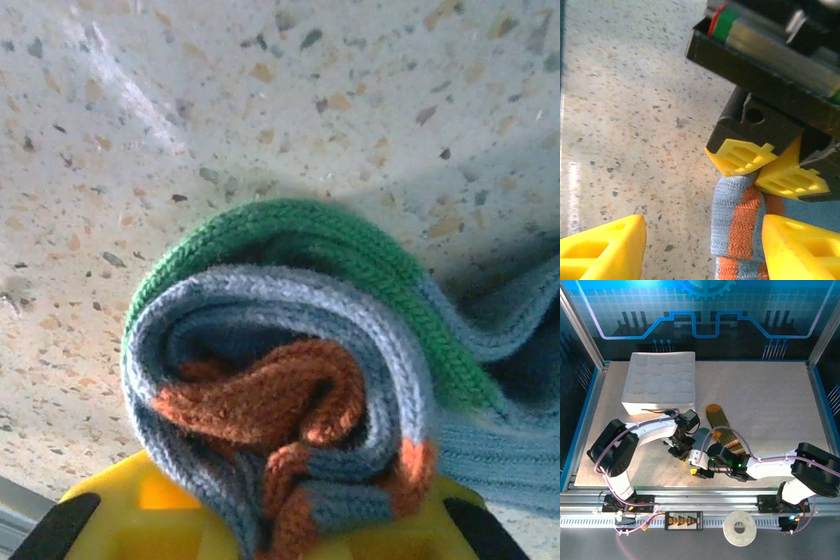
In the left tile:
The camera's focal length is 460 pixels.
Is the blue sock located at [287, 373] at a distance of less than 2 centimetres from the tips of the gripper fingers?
No.

